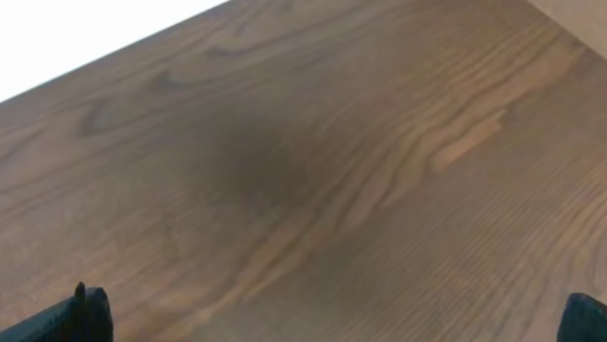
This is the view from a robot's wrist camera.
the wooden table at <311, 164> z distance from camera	47.7 centimetres
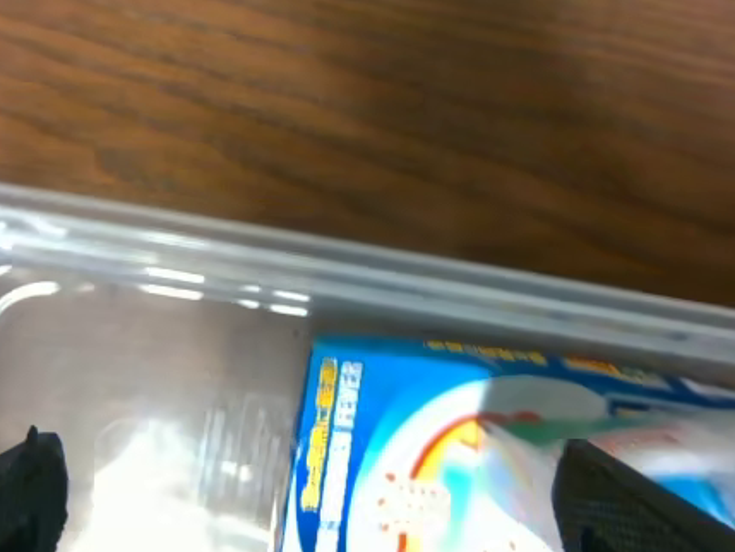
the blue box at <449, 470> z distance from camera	16.8 centimetres
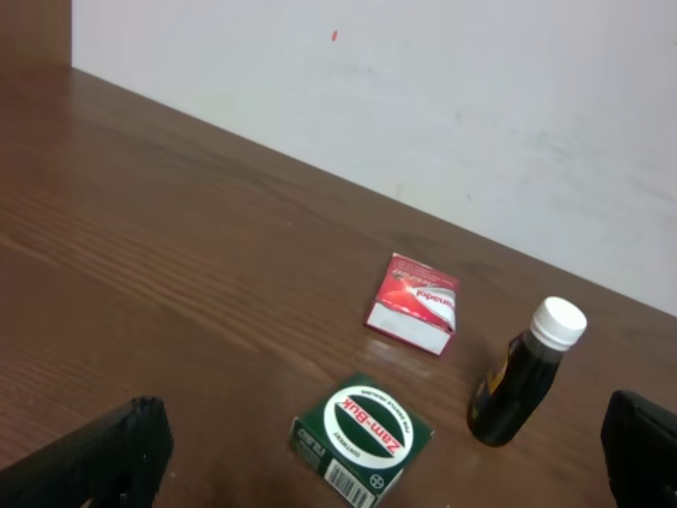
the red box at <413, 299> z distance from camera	37.2 centimetres
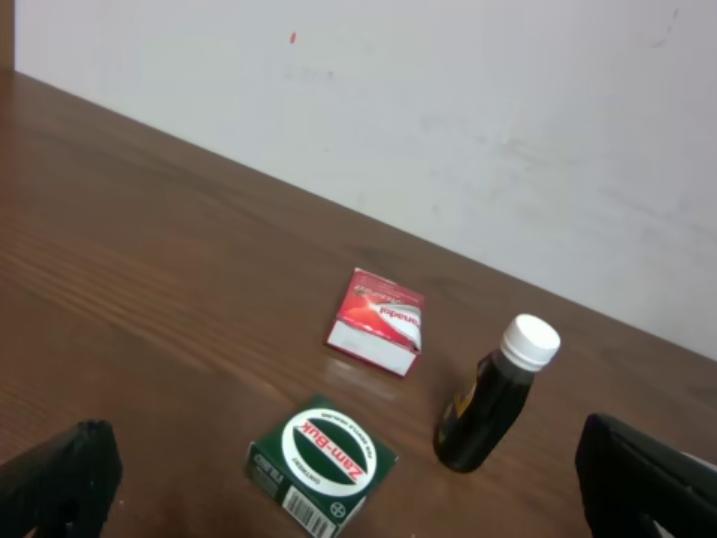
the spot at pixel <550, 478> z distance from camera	35.0 centimetres
